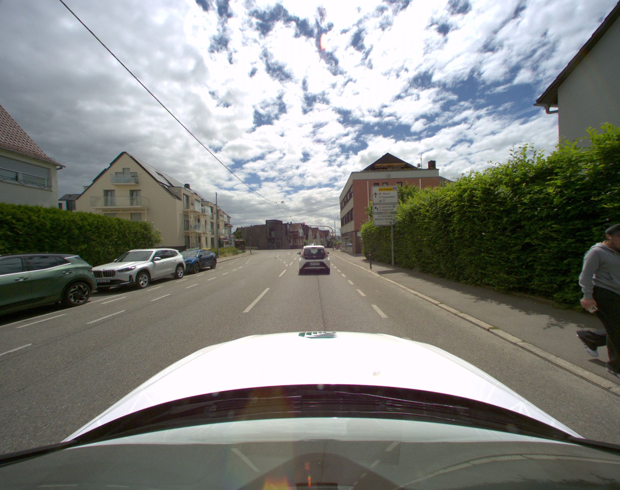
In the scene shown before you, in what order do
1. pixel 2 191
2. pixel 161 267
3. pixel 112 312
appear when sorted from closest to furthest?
pixel 112 312 < pixel 161 267 < pixel 2 191

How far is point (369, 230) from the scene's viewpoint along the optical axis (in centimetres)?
1782

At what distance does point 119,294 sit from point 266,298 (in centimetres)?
627

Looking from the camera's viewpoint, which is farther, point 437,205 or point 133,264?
point 133,264

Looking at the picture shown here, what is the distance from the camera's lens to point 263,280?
9.97 m

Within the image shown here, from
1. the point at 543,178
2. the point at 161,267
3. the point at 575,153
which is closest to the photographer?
the point at 575,153

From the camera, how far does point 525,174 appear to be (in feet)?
17.1

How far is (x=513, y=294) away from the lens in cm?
575

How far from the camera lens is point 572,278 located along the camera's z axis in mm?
2781

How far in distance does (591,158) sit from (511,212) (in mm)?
1793

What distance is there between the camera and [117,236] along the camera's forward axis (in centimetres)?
1302

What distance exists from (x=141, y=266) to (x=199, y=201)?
1158 inches

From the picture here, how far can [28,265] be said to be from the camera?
5.92 m

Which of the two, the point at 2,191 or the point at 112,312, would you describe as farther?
the point at 2,191

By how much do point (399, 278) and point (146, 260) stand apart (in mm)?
10751

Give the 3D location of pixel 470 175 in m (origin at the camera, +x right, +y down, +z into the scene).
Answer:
(4.67, -2.00, 6.95)

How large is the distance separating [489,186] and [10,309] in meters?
11.9

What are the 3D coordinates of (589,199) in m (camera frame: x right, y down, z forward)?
(4.68, -0.74, 3.94)

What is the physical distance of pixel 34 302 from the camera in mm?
5924

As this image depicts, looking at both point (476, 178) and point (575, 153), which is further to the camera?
point (476, 178)

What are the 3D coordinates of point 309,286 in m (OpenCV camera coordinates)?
(-0.17, 1.51, 8.41)

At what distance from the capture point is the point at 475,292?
6.17m

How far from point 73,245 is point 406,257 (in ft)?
52.4
